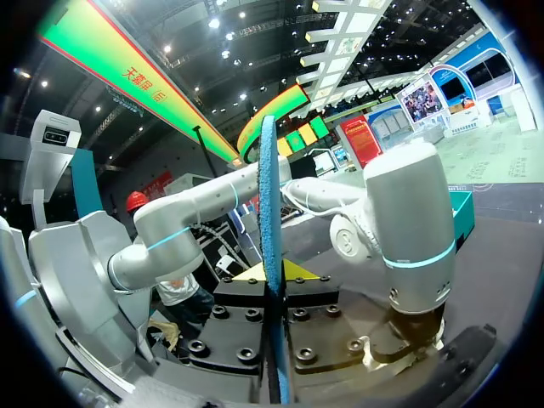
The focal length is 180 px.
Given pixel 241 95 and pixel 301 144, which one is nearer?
pixel 241 95

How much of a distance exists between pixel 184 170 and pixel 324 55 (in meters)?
7.70

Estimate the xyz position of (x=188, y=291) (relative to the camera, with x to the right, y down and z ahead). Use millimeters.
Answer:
(-685, 758, 1146)

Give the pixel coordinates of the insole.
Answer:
[269, 195]

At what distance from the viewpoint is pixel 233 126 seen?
7962 mm

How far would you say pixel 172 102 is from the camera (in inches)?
190.85

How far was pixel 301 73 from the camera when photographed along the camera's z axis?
6508 millimetres

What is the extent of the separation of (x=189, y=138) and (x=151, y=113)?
2639 mm

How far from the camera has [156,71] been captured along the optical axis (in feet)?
11.39

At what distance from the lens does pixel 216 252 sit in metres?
2.18

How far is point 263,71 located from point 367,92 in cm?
553.7

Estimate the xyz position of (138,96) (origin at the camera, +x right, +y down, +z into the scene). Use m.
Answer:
(-4.326, -3.137, 3.815)

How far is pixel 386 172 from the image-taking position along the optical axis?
14.4 centimetres

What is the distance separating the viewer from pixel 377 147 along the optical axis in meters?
6.64

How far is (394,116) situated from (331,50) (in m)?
3.87

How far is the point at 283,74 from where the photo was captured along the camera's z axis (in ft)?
20.76

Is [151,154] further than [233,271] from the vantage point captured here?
Yes

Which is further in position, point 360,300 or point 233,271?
point 233,271
